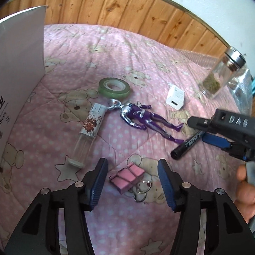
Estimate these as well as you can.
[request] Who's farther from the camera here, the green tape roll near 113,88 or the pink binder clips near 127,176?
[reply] the green tape roll
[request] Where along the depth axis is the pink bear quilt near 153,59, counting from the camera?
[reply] approx. 0.301 m
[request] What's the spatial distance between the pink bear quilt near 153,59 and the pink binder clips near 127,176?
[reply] approx. 0.315 m
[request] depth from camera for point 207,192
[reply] approx. 0.063 m
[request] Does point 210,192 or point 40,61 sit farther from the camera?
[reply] point 40,61
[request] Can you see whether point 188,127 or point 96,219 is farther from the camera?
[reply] point 188,127
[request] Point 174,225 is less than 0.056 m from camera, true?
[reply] no
